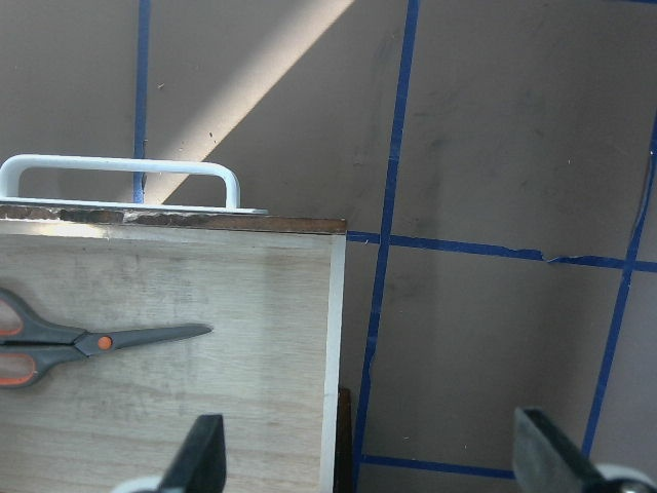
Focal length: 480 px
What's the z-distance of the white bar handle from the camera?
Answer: 12.7 inches
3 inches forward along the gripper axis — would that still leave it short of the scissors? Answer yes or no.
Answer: Yes
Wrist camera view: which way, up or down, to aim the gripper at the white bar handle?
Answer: Up
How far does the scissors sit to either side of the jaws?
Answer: Left by 9.3 inches
